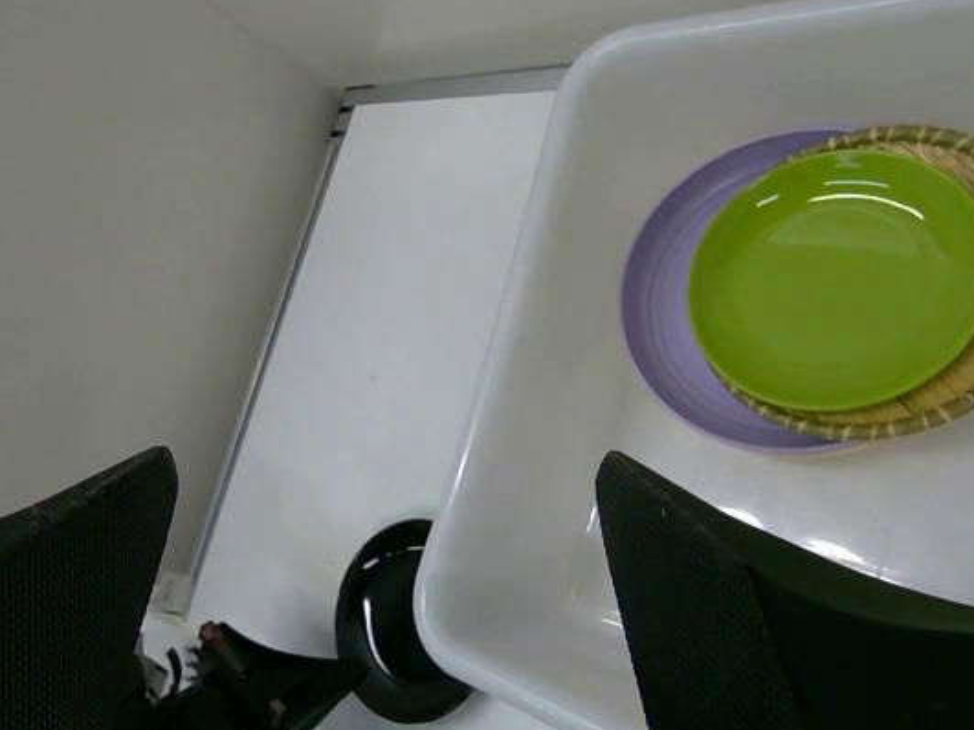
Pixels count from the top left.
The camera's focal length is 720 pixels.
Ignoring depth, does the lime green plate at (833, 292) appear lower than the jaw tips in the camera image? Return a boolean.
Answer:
False.
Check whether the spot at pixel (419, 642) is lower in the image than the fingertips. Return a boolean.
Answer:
True.
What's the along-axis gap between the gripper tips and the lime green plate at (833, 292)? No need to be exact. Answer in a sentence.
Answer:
Counting only the direction the gripper points, the lime green plate at (833, 292) is ahead of the jaw tips by 21 centimeters.
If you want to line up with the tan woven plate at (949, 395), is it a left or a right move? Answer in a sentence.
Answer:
Relative to the gripper, the tan woven plate at (949, 395) is on the right.
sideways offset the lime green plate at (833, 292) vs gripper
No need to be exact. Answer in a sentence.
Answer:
The left-right offset of the lime green plate at (833, 292) with respect to the end effector is 24 centimeters right.
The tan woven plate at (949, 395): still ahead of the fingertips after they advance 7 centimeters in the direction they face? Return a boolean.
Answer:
true
